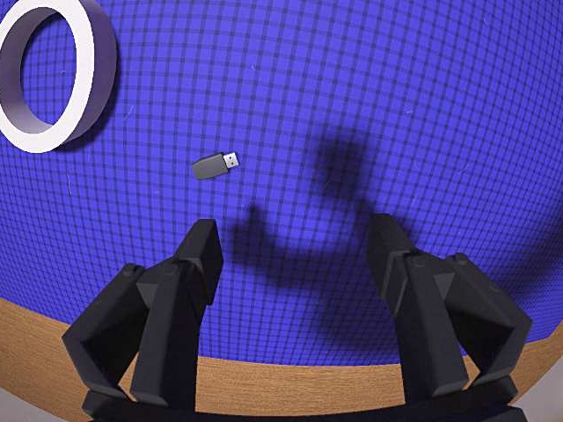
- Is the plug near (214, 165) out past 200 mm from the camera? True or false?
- False
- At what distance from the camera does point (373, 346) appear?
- Roughly 248 mm
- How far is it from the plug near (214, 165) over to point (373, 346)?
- Roughly 219 mm
